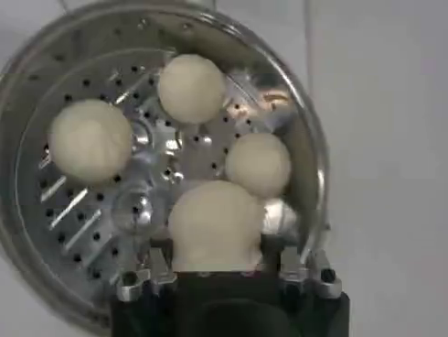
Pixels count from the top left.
1. Who's farther from the camera here, the loose buns or the steamer?
[1] the steamer
[2] the loose buns
[2]
2. Teleop here, how wide is one of the loose buns so I can set the jaws?
[1] 72 mm
[2] 110 mm
[3] 168 mm
[1]
